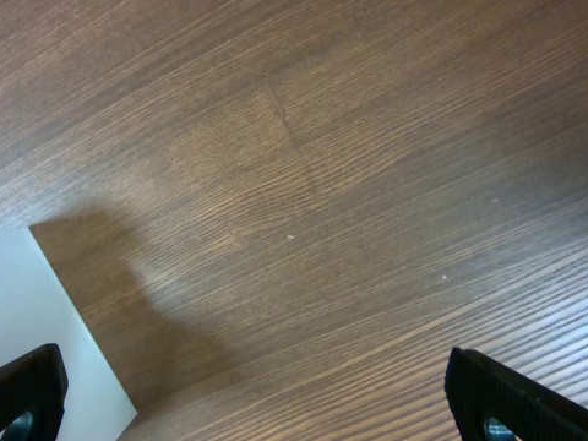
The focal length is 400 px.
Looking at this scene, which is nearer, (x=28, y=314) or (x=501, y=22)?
(x=28, y=314)

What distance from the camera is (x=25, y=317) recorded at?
26.7 cm

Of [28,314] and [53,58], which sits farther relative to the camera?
[53,58]

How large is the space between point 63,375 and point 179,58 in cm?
27.7

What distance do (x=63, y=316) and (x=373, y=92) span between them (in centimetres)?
29.9

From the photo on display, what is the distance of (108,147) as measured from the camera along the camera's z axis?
315 millimetres

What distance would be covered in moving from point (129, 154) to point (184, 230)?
0.252 feet

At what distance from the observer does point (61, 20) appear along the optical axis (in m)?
0.312

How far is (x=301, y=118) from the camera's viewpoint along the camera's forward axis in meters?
0.309

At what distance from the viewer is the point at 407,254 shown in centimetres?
31.1

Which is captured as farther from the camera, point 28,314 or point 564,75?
point 564,75

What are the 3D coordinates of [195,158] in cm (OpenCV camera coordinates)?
(-7.9, -4.9, 31.3)

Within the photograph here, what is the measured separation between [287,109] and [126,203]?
150 mm

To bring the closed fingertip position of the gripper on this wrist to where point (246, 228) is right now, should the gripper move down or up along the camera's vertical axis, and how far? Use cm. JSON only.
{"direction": "up", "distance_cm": 2.8}

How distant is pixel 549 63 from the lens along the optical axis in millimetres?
302

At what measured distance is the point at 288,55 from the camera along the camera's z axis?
1.009 feet

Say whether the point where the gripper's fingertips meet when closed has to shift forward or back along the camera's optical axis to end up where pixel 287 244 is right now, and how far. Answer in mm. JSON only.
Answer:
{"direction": "forward", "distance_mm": 219}

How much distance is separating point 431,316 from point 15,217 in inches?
13.80

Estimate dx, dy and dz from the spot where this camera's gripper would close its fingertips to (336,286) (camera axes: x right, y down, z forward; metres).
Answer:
(0.039, 0.017, 0.219)

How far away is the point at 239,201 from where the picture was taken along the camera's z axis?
0.313 meters

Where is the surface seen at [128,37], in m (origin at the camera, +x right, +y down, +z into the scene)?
(-0.134, -0.148, 0.311)

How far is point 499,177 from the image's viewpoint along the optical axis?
306 millimetres

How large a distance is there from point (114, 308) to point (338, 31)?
11.21 inches

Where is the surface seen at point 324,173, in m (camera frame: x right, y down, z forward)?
(0.023, -0.036, 0.310)

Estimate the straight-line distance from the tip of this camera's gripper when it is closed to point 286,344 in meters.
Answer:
0.231
